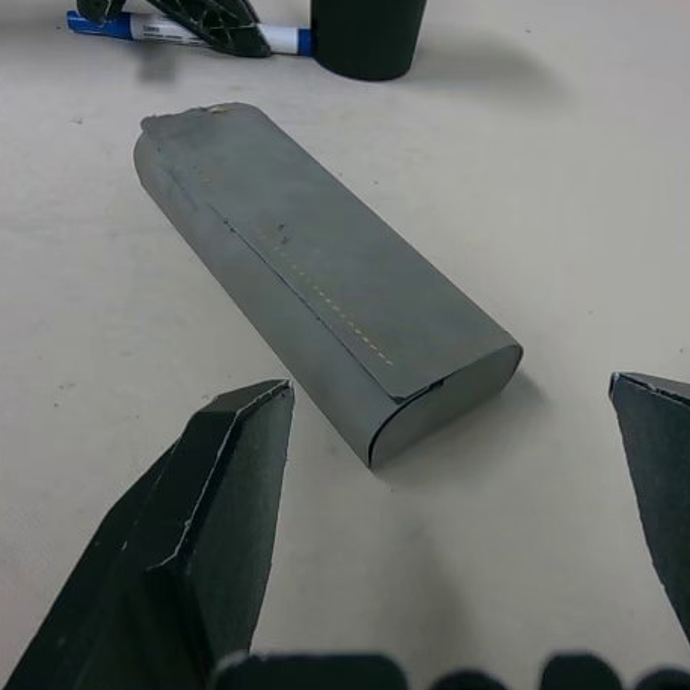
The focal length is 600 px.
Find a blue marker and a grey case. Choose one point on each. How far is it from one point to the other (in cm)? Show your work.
Blue marker: at (132, 26), depth ≈ 28.7 cm
Grey case: at (381, 338), depth ≈ 14.8 cm
Gap in the image plane ≈ 19.5 cm
Depth gap = 28.7 - 14.8 = 13.9 cm
Distance = sqrt(gap in the image plane^2 + depth gap^2) = sqrt(19.5^2 + 13.9^2) = 23.9 cm
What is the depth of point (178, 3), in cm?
27.4
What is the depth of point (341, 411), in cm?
14.9
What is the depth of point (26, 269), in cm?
18.7
